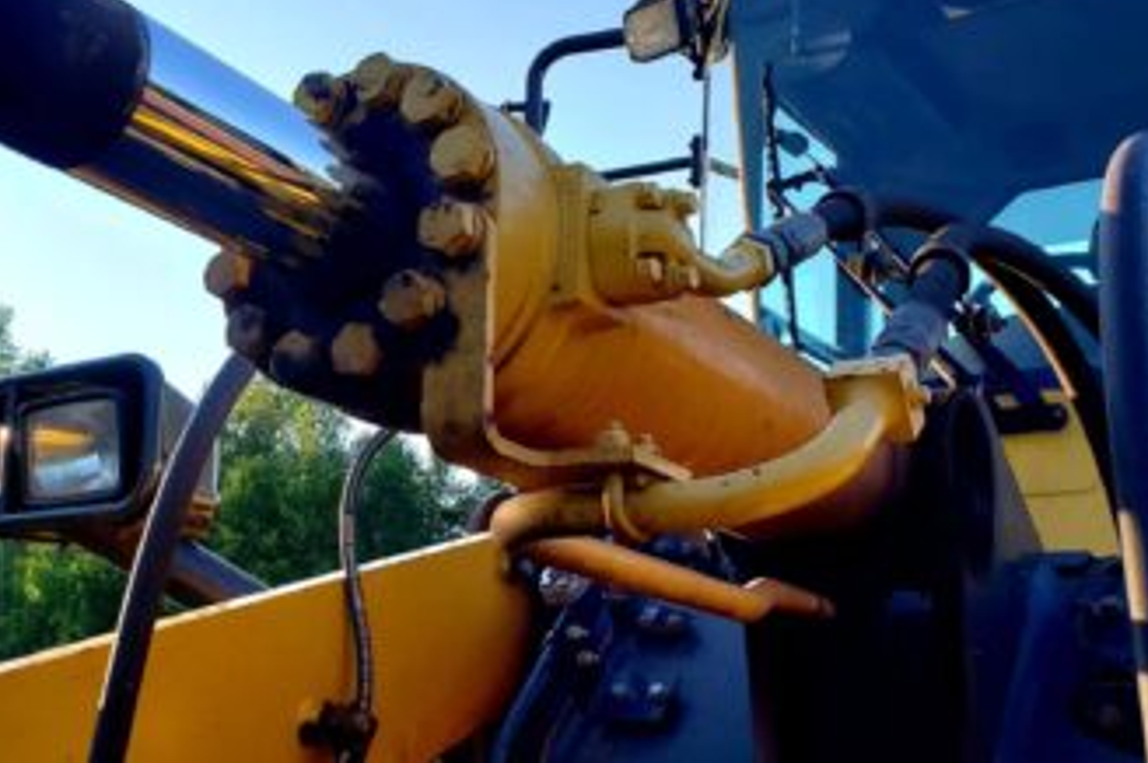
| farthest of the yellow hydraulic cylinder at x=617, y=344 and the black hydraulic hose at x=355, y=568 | the black hydraulic hose |
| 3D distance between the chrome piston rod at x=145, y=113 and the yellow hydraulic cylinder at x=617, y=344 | 0.55 metres |
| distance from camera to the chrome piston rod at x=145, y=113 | 1.89 metres |
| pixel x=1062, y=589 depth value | 3.03 metres |
